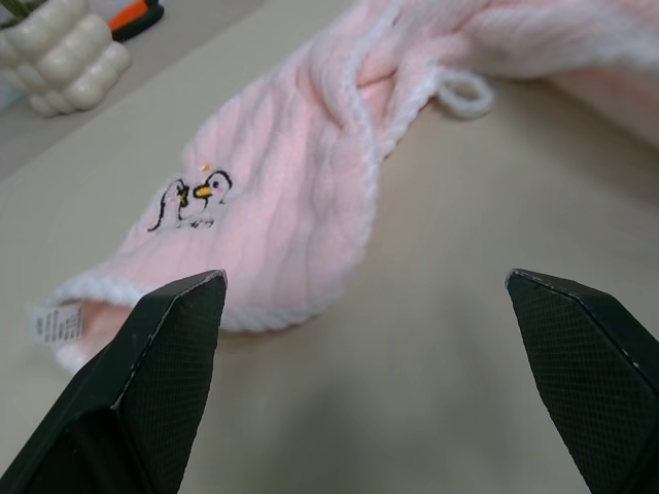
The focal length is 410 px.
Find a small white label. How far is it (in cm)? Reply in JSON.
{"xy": [54, 324], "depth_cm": 18.9}
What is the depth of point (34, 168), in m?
0.350
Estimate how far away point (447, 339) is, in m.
0.129
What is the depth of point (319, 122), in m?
0.204
